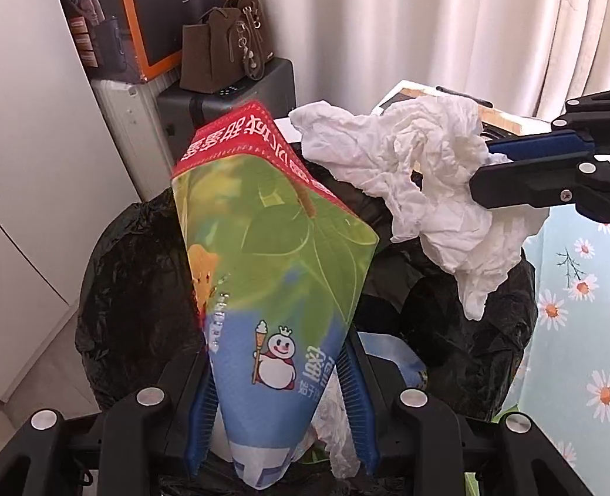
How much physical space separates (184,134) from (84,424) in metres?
1.064

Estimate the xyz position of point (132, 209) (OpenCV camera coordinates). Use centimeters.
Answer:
(-11.4, -2.5, 22.0)

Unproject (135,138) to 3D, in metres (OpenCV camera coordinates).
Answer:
(-0.564, -0.367, 1.081)

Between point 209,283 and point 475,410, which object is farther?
point 475,410

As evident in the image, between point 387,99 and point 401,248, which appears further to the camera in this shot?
point 387,99

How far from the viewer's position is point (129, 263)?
0.216m

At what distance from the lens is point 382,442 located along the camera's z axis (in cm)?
7.0

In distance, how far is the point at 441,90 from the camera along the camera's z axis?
65.7cm

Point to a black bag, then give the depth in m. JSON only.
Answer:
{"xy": [117, 304], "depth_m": 0.201}

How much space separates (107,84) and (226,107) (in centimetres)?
43.4

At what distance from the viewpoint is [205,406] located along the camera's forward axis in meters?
0.081

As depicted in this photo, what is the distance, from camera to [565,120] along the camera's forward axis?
0.412ft

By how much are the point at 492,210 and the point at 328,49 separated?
105.9 cm

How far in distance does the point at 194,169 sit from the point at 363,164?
6.7cm

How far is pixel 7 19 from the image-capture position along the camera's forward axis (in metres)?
0.559

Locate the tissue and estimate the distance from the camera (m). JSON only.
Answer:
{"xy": [422, 175], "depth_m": 0.131}

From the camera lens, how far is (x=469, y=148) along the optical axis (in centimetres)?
12.7

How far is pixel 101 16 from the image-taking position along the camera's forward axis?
28.25 inches

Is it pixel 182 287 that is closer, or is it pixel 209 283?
pixel 209 283

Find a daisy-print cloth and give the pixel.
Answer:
[598,339]
